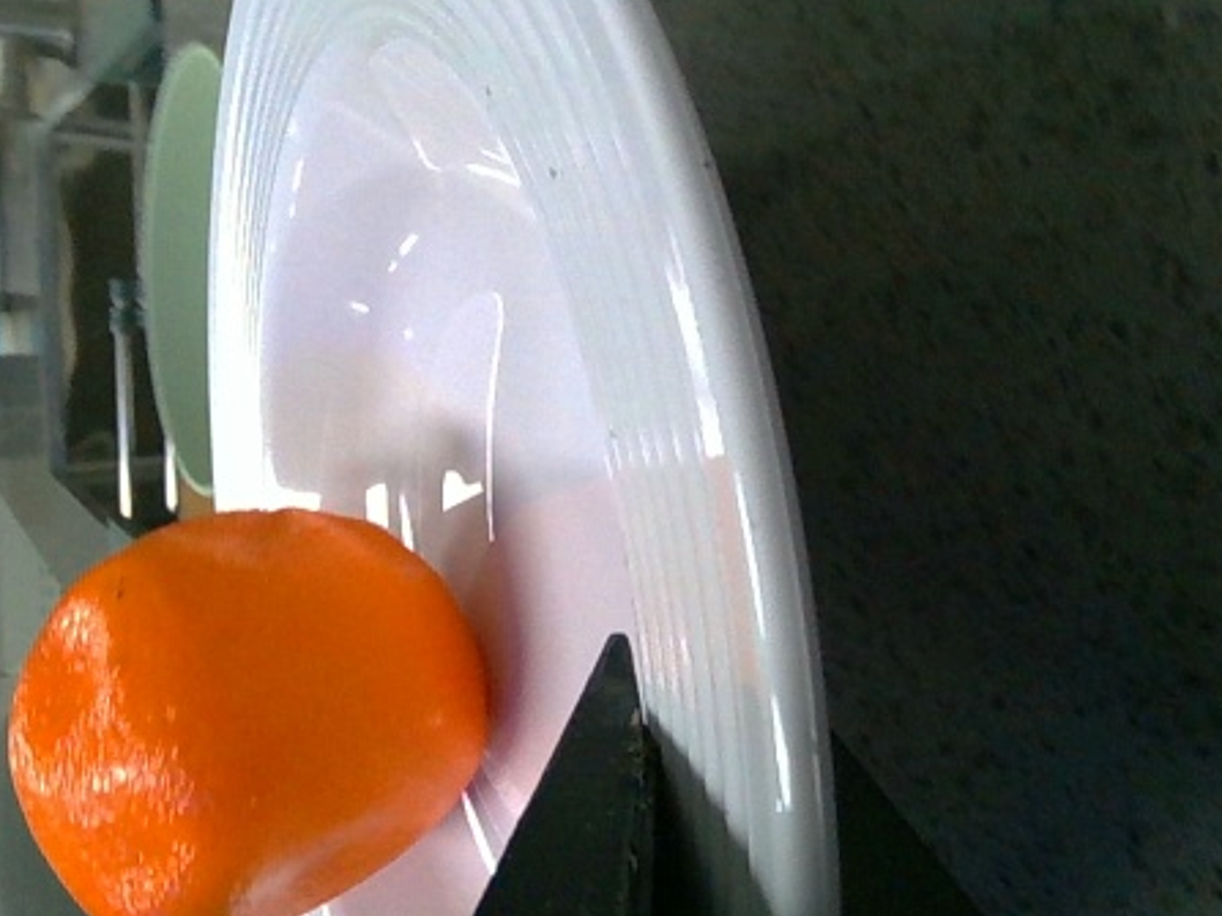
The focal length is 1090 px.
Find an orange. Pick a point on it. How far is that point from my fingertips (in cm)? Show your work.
Where the fingertips would meet: at (650, 665), depth ≈ 10.0 cm
Orange: at (250, 701), depth ≈ 14.6 cm
Ahead = object depth − fingertip depth = 14.6 − 10.0 = 4.6 cm
Right of the fingertips ≈ -5.0 cm
Down from the fingertips ≈ 1.5 cm
Total distance = √(ahead² + right² + down²) = √(4.6² + (-5.0)² + 1.5²) = 7.0 cm
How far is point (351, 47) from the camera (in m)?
0.165
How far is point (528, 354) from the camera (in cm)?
16.4
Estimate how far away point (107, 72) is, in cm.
73.8
